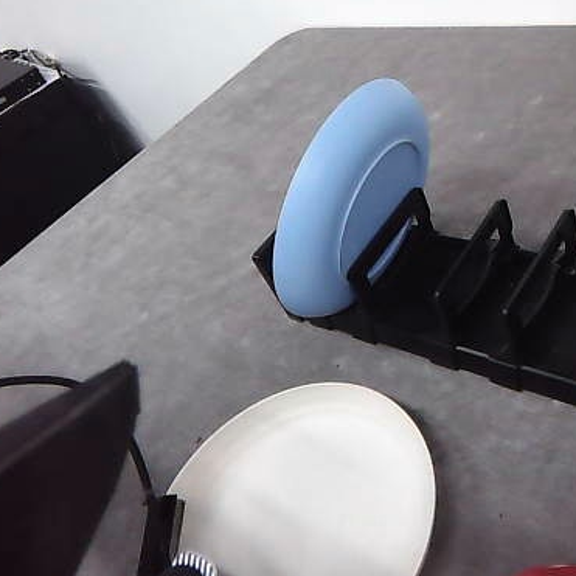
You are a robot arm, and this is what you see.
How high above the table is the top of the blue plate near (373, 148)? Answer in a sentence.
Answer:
It reaches 0.184 meters.
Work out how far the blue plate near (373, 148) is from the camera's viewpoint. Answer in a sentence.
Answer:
I'd estimate 0.498 meters.
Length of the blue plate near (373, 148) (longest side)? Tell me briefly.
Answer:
Roughly 0.185 meters.
